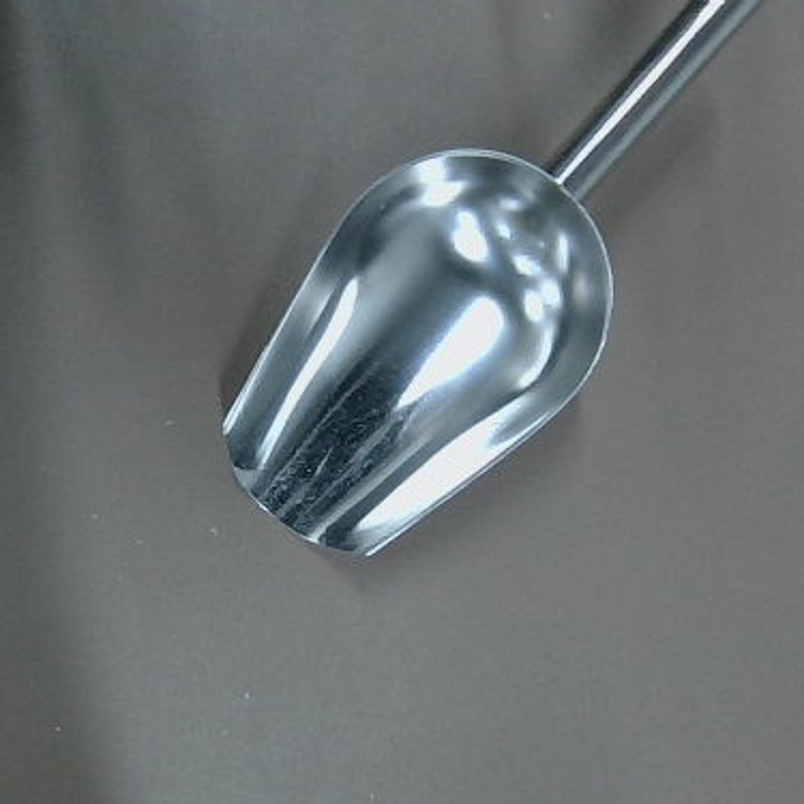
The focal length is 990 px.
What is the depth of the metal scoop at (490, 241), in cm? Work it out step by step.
Real span ≈ 8.8 cm
Edges: (389, 174), (608, 321)
Apparent span = √((608 - 389)² + (321 - 174)²) = 264 px
Distance = focal length × real span / apparent span = 990 × 8.8 / 264 = 33.0 cm
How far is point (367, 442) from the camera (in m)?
0.348
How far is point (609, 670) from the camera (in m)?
0.377
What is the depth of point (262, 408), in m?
0.348
